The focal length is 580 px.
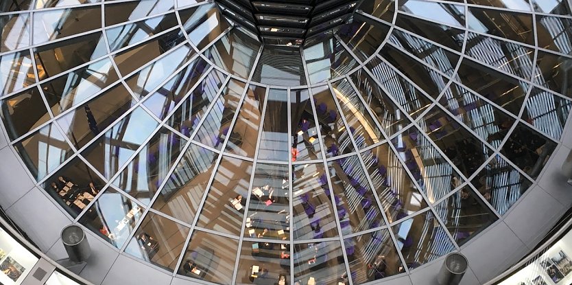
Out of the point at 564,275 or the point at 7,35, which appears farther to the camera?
the point at 7,35

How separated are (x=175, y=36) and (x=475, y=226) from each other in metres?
15.2

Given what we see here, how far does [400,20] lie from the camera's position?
25.5m

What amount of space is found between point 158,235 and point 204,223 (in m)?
1.96

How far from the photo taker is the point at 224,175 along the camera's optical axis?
2464cm

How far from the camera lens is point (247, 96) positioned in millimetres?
25078

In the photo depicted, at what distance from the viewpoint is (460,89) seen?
25406 mm

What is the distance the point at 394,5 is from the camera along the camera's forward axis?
25.6 m

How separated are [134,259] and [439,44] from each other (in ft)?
52.2

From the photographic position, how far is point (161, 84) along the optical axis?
24656 mm

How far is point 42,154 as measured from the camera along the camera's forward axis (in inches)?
950

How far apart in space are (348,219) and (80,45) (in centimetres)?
1362

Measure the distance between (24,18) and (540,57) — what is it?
22.9 m

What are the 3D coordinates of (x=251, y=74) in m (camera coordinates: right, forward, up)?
(-1.50, 25.23, 2.95)

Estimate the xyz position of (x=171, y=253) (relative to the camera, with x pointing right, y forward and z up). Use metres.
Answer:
(-4.72, 23.88, -4.57)

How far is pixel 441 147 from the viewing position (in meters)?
25.2

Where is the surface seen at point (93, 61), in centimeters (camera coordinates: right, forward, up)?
(-819, 2473, 345)

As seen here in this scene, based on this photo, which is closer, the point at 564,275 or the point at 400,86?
the point at 564,275

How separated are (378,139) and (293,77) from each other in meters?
4.56

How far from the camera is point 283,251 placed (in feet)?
79.6
